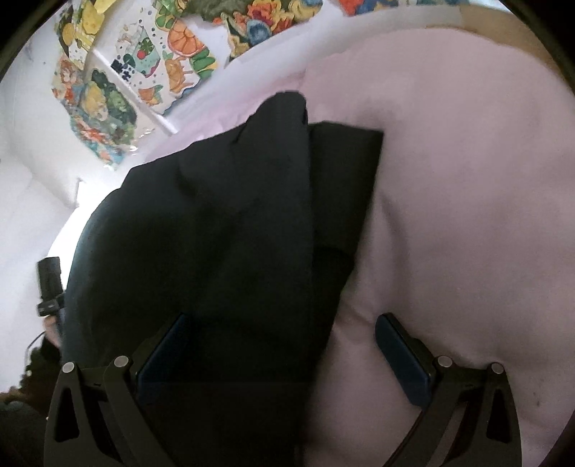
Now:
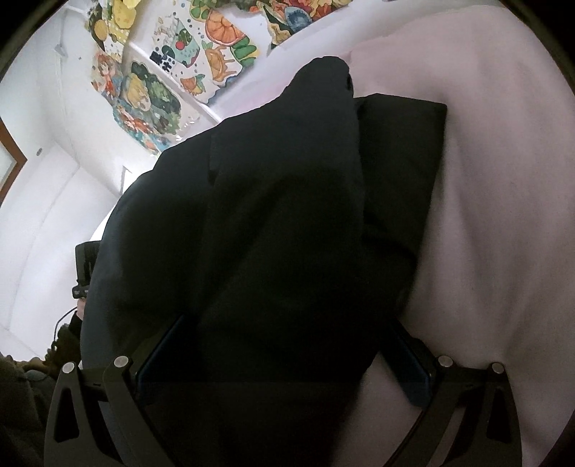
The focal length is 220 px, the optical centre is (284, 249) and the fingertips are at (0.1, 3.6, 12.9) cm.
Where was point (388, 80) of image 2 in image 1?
[335, 101]
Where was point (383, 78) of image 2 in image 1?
[332, 98]
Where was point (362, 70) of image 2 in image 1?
[314, 90]
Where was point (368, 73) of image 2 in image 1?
[319, 93]
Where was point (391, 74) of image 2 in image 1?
[339, 95]
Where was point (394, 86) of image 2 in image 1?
[341, 108]
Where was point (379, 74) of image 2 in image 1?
[329, 94]
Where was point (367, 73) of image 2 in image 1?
[318, 93]
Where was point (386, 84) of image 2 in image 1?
[334, 106]
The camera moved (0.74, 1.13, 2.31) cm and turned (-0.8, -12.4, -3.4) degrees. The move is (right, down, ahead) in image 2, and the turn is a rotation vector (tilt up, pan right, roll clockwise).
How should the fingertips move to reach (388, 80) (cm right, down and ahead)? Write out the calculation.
Same point in image 1: (335, 101)
Lens distortion: too large to triangulate
Depth ≈ 11.9 cm
Right of the camera ≈ 8.1 cm
Down from the camera ≈ -13.2 cm
From the fingertips = (right, down, depth) − fingertips = (8.1, -13.2, 11.9) − (0.1, 3.6, 12.9) = (8.0, -16.8, -1.0) cm
If I closed now, would that point be between the fingertips? no
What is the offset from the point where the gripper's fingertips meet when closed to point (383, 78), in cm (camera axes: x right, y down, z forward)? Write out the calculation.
Same point in image 1: (332, 98)
Lens distortion: too large to triangulate
Depth ≈ 12.5 cm
Right of the camera ≈ 8.2 cm
Down from the camera ≈ -14.1 cm
From the fingertips = (right, down, depth) − fingertips = (8.2, -14.1, 12.5) − (0.1, 3.6, 12.9) = (8.1, -17.7, -0.4) cm
If I closed now, would that point be between the fingertips? no
